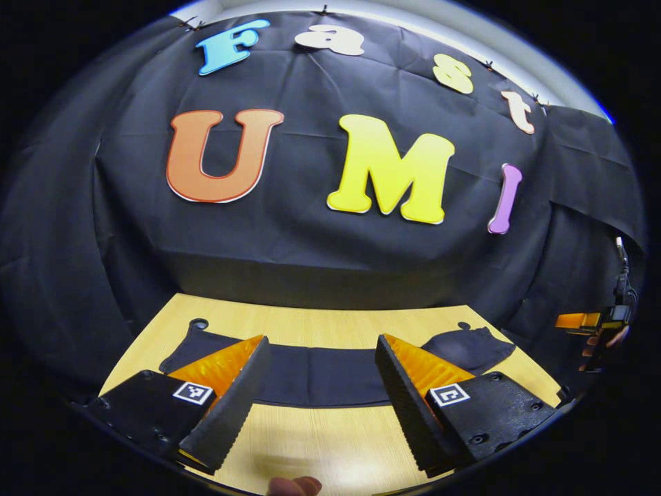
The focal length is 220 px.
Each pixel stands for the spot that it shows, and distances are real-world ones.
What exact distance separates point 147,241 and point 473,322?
1.166m

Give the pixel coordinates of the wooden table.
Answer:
(317, 441)

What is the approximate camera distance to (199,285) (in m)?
0.579

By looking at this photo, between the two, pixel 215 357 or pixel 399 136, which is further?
pixel 399 136

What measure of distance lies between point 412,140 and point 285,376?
0.723 metres

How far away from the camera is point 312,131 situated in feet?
1.620

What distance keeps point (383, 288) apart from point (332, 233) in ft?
0.882

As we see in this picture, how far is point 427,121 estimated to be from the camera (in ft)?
1.646

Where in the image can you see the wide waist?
(472, 348)

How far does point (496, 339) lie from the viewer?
52.5cm

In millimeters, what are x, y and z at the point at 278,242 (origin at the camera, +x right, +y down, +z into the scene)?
(-134, -15, 558)

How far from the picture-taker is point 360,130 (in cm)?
49.9

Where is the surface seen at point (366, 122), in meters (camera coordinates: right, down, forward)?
(0.096, -0.376, 0.493)

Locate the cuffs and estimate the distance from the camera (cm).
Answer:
[194,345], 37.4 cm

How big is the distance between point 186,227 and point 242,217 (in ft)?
0.535

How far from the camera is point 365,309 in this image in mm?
716

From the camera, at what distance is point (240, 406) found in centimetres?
7.3

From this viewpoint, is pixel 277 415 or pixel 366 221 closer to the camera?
pixel 277 415

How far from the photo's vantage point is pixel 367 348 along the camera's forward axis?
499mm

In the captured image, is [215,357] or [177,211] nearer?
[215,357]
